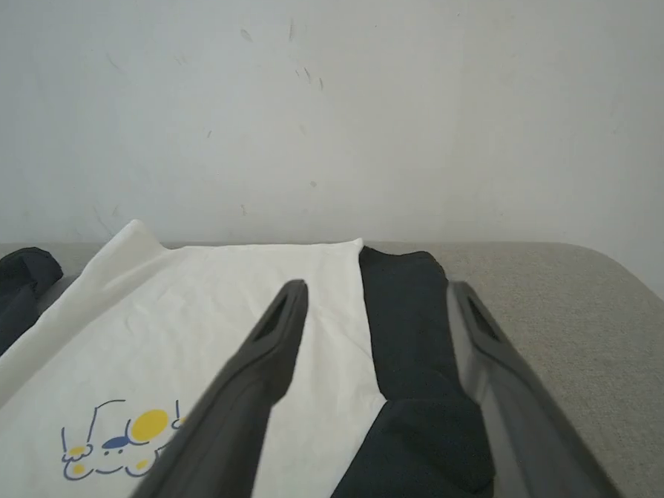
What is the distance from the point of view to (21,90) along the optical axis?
0.578 m

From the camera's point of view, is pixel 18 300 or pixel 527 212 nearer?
pixel 18 300

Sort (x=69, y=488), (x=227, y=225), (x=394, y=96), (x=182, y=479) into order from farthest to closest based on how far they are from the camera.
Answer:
(x=227, y=225)
(x=394, y=96)
(x=69, y=488)
(x=182, y=479)

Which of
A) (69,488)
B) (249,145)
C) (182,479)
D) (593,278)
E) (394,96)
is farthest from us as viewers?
(249,145)

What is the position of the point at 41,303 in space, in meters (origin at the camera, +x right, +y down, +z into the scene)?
(-0.299, 0.056, 0.409)

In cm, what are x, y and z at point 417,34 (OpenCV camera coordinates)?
(11.2, -28.5, 46.9)

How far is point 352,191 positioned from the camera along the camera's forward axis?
23.52 inches

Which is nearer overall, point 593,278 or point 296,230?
point 593,278

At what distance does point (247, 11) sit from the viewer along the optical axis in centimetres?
48.3

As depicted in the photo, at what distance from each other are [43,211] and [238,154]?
0.379 meters

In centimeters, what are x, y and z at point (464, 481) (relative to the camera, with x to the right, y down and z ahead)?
(7.7, 13.6, 20.7)

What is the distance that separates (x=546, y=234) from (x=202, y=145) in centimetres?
58.5

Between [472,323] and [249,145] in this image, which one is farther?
[249,145]

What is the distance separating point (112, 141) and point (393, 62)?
17.53 inches

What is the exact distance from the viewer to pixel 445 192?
0.580m

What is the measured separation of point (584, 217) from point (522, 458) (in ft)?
2.147

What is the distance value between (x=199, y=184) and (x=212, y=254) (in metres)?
0.202

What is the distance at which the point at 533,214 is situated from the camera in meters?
0.581

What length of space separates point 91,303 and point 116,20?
384mm

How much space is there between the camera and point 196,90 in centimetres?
54.6

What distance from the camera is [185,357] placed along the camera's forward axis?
0.316 meters

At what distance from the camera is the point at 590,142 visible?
51.0 cm

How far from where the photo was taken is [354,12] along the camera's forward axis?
0.466 meters
